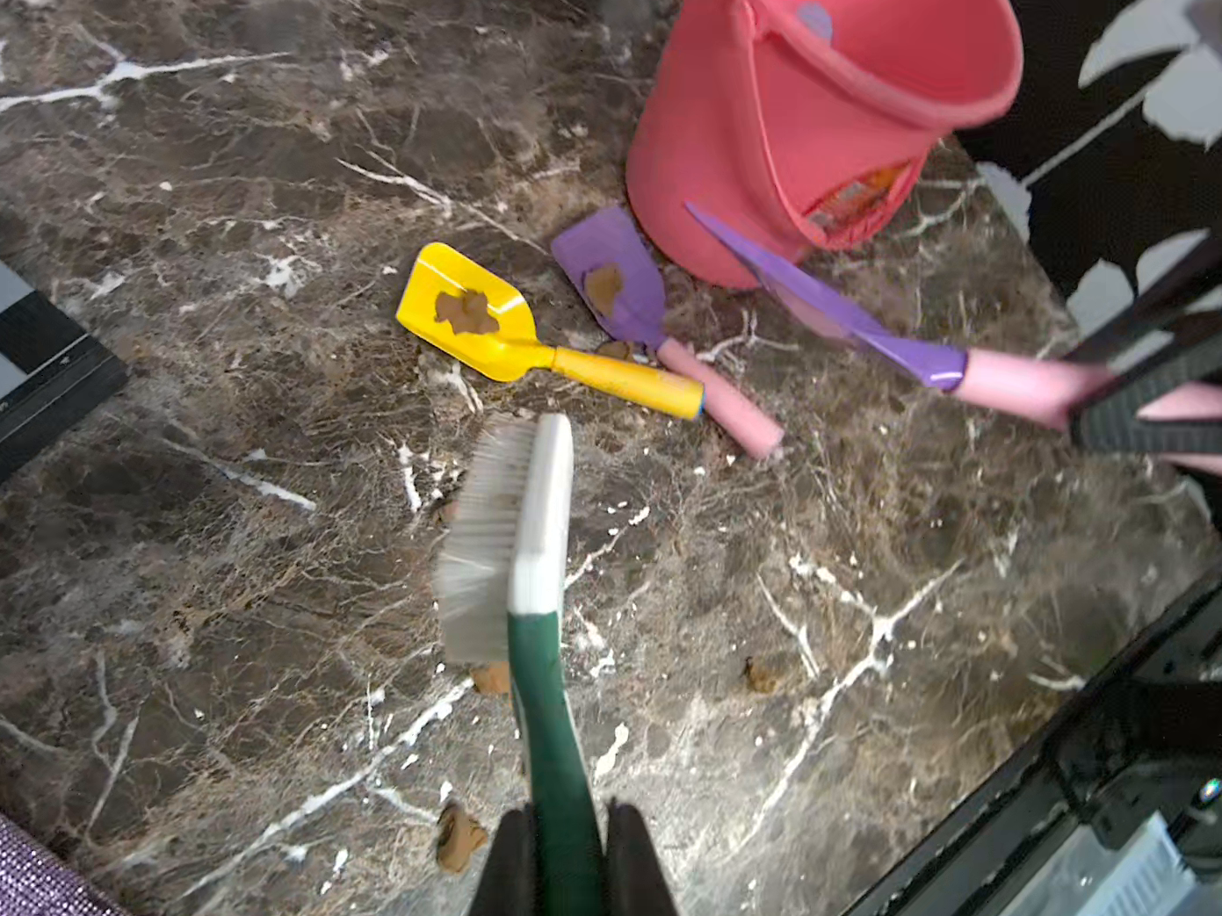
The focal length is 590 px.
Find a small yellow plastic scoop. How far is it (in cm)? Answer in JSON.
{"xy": [463, 306], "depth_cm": 37.4}
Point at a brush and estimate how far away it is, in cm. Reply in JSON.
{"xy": [498, 577], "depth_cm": 12.8}
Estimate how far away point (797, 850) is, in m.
0.345
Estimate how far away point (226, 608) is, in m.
0.297
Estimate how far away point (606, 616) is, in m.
0.355
